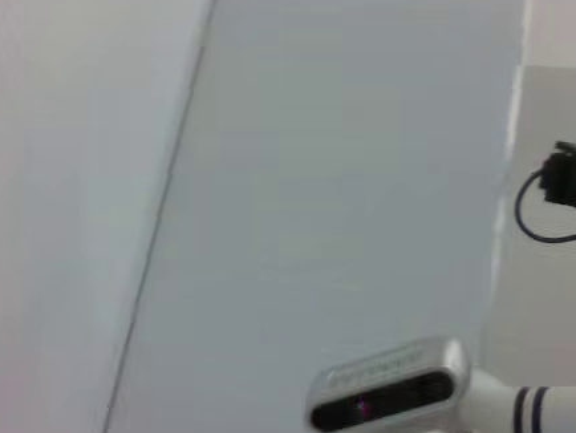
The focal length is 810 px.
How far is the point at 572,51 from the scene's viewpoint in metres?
1.87

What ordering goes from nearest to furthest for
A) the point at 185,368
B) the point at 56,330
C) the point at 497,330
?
the point at 56,330 < the point at 185,368 < the point at 497,330

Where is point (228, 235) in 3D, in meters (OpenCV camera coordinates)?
(-0.067, 0.022, 0.909)

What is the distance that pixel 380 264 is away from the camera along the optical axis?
862mm

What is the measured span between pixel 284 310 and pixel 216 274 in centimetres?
8.9

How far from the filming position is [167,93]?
3.041ft

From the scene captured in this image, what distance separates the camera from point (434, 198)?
0.87 metres

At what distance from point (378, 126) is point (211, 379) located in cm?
33.5

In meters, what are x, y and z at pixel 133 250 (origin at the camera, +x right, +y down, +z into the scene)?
(-0.170, 0.037, 0.886)

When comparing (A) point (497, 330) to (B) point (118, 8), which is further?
(A) point (497, 330)

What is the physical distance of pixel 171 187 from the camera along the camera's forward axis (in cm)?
94.2

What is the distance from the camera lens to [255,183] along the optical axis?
922mm

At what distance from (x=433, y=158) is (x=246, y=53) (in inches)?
10.37

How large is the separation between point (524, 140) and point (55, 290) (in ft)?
4.38

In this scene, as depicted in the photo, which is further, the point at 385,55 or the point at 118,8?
the point at 385,55

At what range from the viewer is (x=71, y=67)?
0.74m

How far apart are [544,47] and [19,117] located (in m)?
1.49

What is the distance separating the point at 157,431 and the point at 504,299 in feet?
3.48

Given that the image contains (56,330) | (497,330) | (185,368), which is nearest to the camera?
(56,330)

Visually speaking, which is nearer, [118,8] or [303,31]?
[118,8]

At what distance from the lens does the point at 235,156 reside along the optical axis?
939 mm

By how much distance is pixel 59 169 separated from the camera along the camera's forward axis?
0.74 meters

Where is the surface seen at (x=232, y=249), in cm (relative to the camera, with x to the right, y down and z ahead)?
(-6.2, 3.7, 90.4)
